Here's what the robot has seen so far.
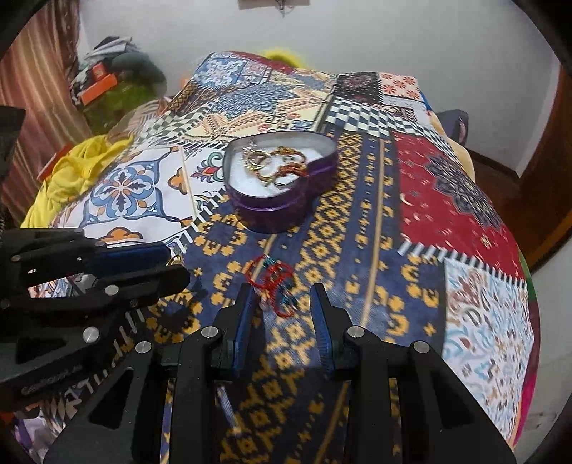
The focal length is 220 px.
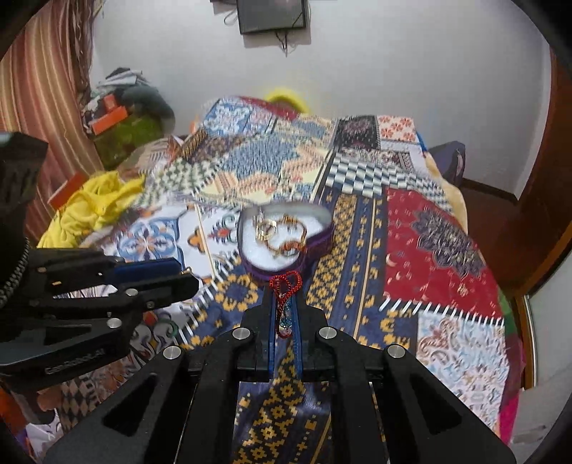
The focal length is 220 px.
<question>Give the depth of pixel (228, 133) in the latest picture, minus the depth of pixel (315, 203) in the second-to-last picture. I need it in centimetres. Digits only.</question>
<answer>38.5</answer>
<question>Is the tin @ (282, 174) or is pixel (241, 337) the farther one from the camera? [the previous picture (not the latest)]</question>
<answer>tin @ (282, 174)</answer>
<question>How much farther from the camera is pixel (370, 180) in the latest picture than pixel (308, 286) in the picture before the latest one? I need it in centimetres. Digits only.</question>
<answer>18.1</answer>
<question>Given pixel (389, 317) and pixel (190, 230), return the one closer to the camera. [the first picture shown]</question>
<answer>pixel (389, 317)</answer>
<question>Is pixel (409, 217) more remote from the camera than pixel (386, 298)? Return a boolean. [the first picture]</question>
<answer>true</answer>
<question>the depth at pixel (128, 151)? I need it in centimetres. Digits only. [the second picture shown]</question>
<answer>120.8</answer>
